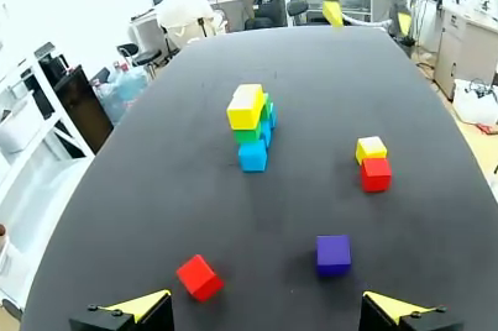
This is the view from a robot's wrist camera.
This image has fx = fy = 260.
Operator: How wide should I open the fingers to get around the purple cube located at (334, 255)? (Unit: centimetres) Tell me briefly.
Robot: Close to 3.1 cm.
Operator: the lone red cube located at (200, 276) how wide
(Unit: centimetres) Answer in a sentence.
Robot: I'd say 4.2 cm.
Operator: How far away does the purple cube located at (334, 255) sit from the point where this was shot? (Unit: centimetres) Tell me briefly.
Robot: Around 23.1 cm.
